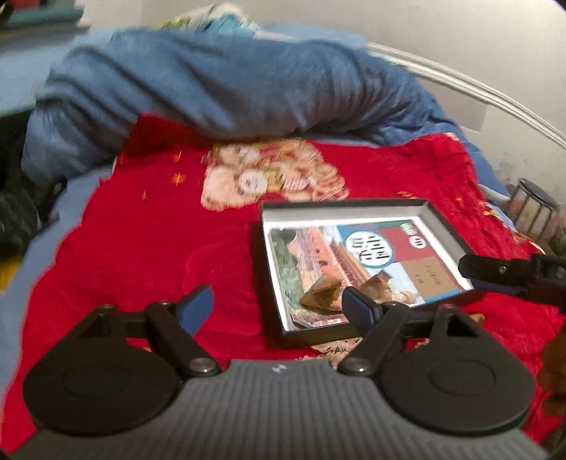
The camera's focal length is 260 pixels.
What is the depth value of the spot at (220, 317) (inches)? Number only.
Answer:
10.8
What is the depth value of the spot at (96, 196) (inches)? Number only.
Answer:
16.3
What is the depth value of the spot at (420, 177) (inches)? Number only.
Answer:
24.1
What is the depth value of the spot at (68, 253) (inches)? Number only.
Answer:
11.2
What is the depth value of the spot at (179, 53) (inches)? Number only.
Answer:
18.7
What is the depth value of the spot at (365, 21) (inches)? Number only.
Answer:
34.3
